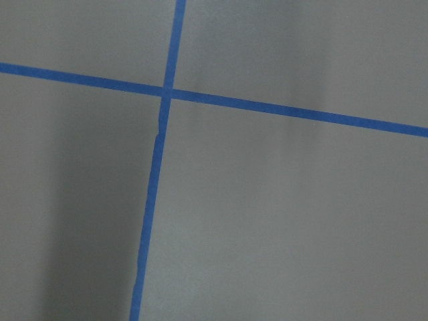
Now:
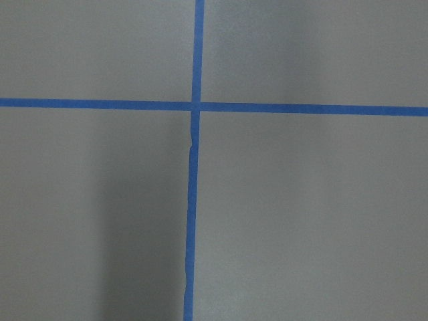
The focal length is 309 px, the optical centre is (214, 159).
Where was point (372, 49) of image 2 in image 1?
[355, 58]
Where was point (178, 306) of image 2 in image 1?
[126, 298]
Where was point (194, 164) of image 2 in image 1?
[158, 154]
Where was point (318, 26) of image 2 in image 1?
[305, 25]
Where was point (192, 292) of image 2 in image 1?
[142, 285]
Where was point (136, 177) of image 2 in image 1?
[95, 161]
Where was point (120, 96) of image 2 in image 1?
[85, 70]
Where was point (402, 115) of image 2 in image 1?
[375, 129]
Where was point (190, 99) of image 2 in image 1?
[161, 84]
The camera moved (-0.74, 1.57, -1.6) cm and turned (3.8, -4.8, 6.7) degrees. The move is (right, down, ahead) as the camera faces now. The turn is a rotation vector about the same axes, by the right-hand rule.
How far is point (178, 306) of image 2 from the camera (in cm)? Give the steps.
Match in image 1: (126, 298)
Lens distortion: small
Without the rotation = (126, 298) rotated by (-3.8, 4.8, -6.7) degrees = (169, 329)
Shift in y = 329 − 306 = 23 px
Pixels from centre = 329 − 159 = 170 px
Depth = (focal length × move down − pixels from centre × move ahead) ÷ shift = (309 × 1.57 − 170 × (-1.6)) ÷ 23 = (485.13 − (-272)) ÷ 23 = 757.13 ÷ 23 = 32.9 cm
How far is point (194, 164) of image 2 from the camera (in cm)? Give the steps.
Match in image 1: (158, 154)
Lens distortion: small
Without the rotation = (158, 154) rotated by (-3.8, 4.8, -6.7) degrees = (185, 179)
Shift in y = 179 − 164 = 15 px
Pixels from centre = 179 − 159 = 20 px
Depth = (focal length × move down − pixels from centre × move ahead) ÷ shift = (309 × 1.57 − 20 × (-1.6)) ÷ 15 = (485.13 − (-32)) ÷ 15 = 517.13 ÷ 15 = 34.5 cm
